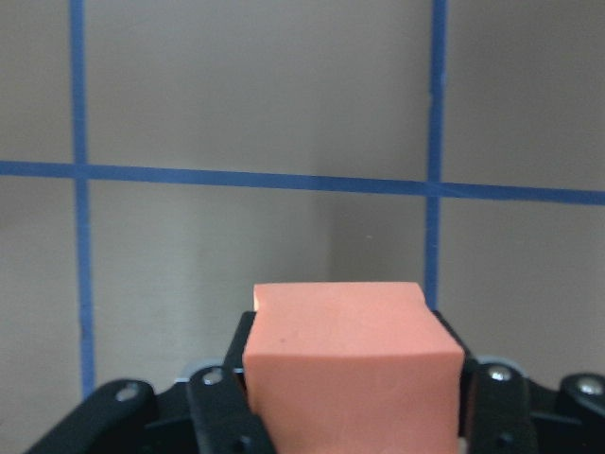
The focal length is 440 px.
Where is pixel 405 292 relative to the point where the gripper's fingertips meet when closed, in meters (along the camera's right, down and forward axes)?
(0.023, -0.014, 0.003)

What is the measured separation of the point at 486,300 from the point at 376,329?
0.20m

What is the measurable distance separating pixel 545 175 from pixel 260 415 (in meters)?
0.26

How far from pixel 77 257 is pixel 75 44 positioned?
14.0 centimetres

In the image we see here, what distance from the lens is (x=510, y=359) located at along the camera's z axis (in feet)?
1.00

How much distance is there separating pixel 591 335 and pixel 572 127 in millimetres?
143

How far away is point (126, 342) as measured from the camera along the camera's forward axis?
0.30 meters

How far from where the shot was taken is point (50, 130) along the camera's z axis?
291 millimetres

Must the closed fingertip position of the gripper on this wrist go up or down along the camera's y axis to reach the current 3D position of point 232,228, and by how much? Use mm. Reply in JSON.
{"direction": "up", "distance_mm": 37}

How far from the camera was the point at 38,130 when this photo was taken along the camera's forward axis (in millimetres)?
291

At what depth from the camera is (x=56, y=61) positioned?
287 millimetres

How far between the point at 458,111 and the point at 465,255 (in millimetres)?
97

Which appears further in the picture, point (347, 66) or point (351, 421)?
point (347, 66)

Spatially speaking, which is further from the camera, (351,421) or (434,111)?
(434,111)

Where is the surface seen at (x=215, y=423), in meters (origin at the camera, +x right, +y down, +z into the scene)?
(-0.019, 0.040, 0.088)

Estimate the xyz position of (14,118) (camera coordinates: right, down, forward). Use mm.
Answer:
(-195, -70, 290)

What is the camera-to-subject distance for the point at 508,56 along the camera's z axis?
0.946 ft

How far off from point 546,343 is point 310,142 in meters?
0.21

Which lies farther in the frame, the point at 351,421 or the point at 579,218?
the point at 579,218

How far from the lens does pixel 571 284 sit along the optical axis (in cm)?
30.1

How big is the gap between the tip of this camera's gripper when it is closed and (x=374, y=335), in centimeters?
2.9

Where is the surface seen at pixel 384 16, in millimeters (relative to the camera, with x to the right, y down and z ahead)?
(48, -135, 286)

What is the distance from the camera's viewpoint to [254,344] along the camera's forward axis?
4.87 inches

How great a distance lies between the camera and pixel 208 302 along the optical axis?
30.1cm

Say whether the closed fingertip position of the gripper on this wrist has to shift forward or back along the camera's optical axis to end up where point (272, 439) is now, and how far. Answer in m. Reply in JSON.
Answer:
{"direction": "back", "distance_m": 0.042}
